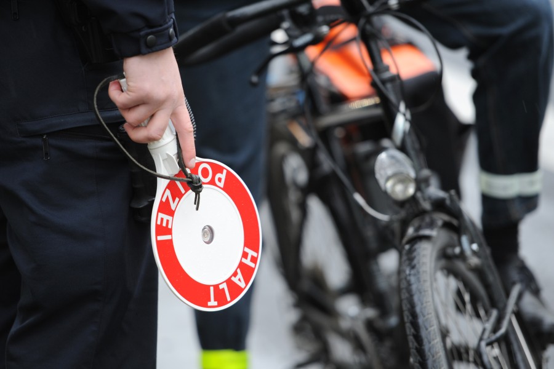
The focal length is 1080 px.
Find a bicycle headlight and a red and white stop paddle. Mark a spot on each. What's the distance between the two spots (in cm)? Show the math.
Bicycle headlight: pixel (395, 174), depth ≈ 135.1 cm
Red and white stop paddle: pixel (205, 231), depth ≈ 113.5 cm
Gap across the image ≈ 23.1 cm
Depth gap = 135.1 - 113.5 = 21.6 cm
Total distance = sqrt(gap across the image^2 + depth gap^2) = sqrt(23.1^2 + 21.6^2) = 31.6 cm
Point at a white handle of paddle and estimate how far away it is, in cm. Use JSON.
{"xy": [161, 146], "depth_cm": 109.9}
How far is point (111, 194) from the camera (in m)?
1.125
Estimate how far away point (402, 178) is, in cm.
135.1
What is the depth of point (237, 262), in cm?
114.5
